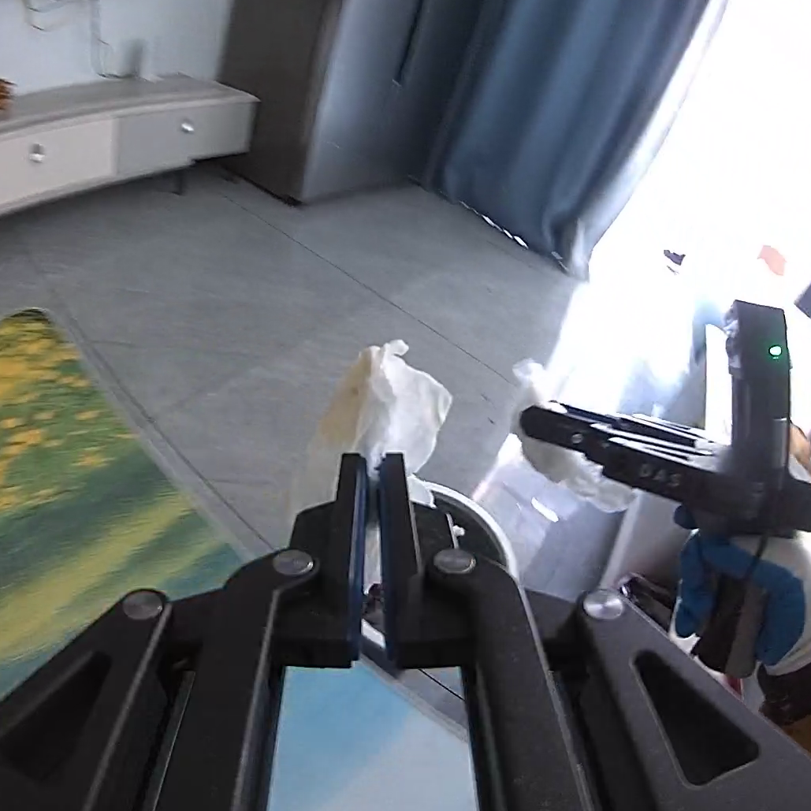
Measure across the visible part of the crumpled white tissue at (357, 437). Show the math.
Actual size ~ 3.5 cm
Edges: (316, 430), (432, 452)
Size in the image = sqrt((432 - 316)**2 + (452 - 430)**2) = 118 px
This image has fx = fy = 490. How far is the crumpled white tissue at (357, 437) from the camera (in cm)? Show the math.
Distance from the camera = focal length * actual size / size in the image = 490 * 3.5 / 118 = 14.5 cm
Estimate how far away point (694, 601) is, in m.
0.187
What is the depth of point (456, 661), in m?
0.065
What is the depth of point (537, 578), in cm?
84.1
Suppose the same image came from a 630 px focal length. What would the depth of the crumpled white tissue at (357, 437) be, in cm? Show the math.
Distance from the camera = focal length * actual size / size in the image = 630 * 3.5 / 118 = 18.7 cm
